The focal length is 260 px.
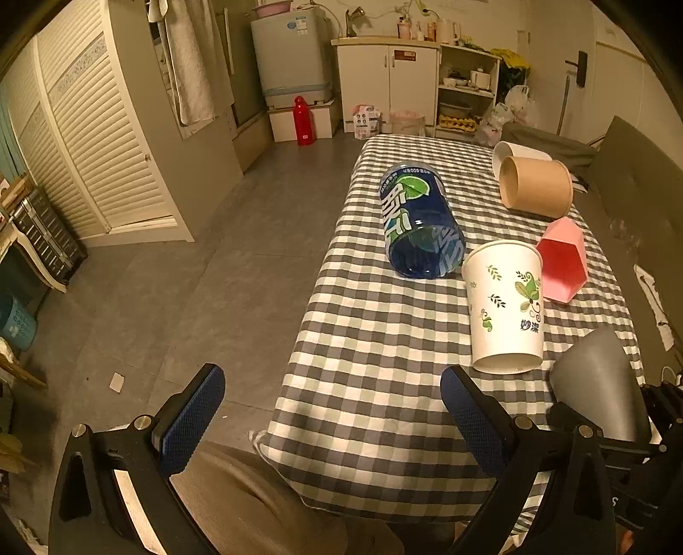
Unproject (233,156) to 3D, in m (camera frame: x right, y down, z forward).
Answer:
(-0.581, -0.799, 1.321)

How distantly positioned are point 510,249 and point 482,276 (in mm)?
30

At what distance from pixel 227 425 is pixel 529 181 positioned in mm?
848

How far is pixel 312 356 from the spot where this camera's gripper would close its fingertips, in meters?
0.064

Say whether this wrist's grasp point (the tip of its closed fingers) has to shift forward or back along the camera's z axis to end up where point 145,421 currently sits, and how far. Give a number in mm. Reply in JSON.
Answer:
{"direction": "back", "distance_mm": 69}

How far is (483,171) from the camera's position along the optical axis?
0.351 m

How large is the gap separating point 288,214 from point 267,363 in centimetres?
70.6

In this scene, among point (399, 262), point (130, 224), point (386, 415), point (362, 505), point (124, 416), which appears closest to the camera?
point (362, 505)

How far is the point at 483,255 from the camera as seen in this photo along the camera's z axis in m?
0.166

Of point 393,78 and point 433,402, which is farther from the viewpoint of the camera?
point 393,78

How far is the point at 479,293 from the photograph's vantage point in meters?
0.160

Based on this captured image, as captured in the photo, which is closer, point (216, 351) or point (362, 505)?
point (362, 505)

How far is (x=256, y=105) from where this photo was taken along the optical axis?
58.88 inches

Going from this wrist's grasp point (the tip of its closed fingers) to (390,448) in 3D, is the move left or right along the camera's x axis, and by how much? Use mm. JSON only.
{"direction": "right", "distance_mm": 38}

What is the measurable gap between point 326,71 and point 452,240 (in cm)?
192.4

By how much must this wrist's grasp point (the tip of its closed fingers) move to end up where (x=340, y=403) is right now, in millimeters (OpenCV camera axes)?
(6, 40, 37)

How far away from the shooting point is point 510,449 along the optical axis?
53 millimetres

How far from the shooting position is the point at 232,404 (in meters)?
0.677

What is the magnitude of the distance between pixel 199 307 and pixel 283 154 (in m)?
1.267

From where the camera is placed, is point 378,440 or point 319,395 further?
point 319,395

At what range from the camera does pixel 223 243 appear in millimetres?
1089

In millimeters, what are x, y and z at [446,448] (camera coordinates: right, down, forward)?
(74, 101, 138)

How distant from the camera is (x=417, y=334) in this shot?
7.60 inches

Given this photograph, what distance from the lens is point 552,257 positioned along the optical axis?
195 mm

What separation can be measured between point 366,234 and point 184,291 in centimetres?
92.1

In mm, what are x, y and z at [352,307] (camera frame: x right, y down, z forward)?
(17, 12, 215)

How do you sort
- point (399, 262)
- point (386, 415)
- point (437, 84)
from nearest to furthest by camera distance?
point (386, 415) → point (399, 262) → point (437, 84)
